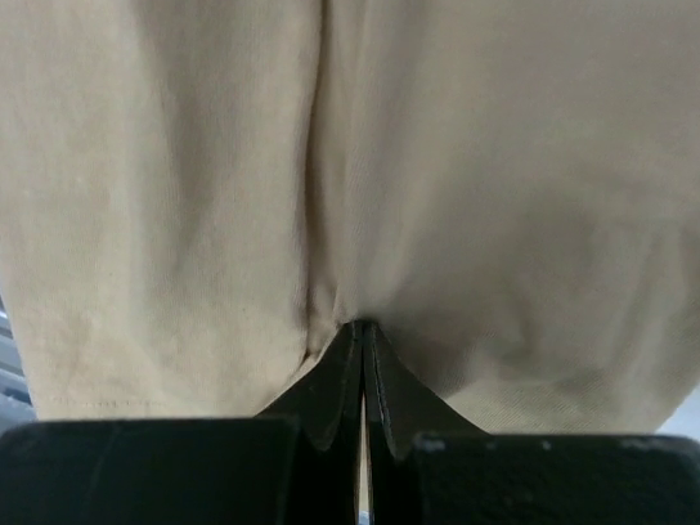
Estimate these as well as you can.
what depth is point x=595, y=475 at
3.1cm
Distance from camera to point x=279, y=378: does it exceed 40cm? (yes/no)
no
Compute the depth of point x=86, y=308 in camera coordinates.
17.0cm
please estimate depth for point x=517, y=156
10.7cm
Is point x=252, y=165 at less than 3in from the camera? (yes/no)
no
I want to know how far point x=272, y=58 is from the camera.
11.0cm
